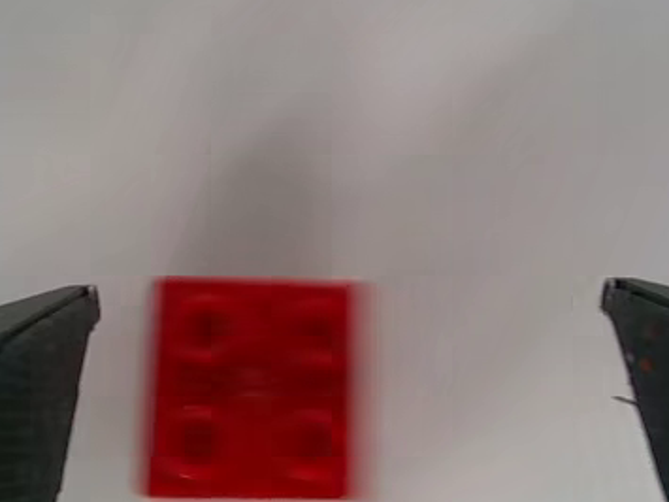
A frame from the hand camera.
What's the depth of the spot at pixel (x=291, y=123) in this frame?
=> 166 mm
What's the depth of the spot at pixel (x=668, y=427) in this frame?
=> 87 mm
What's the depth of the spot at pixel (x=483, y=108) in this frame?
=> 171 mm
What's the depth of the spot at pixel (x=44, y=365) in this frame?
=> 83 mm
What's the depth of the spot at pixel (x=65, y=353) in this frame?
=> 91 mm
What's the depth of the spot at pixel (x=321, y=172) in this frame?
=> 163 mm
